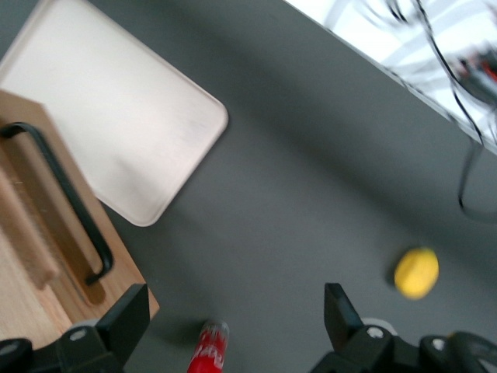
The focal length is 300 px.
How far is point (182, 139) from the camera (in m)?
0.537
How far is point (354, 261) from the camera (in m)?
0.550
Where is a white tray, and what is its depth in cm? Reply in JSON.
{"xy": [137, 124], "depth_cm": 53.6}
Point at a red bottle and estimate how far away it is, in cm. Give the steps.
Location: (207, 360)
Opposite edges: (197, 345), (224, 351)
Size in the image = √((224 − 197)² + (351 − 345)²) = 28 px
Physical size ≈ 4.5 cm
Distance = focal length × physical size / size in the image = 300 × 4.5 / 28 = 48.2 cm
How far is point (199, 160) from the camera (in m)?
0.539
